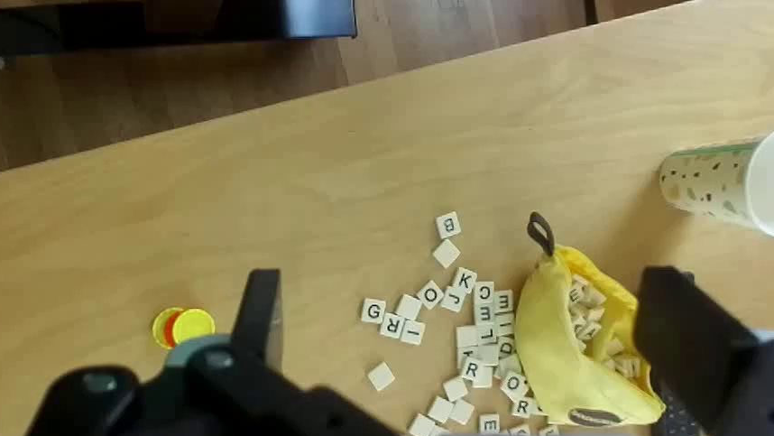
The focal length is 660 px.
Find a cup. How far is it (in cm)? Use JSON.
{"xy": [714, 183], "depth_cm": 55.9}
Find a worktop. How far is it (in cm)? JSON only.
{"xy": [299, 183], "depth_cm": 53.6}
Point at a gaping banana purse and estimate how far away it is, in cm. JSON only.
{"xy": [549, 346], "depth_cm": 56.5}
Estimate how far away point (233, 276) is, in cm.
52.8
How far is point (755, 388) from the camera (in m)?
0.099
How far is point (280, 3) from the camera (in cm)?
121.0
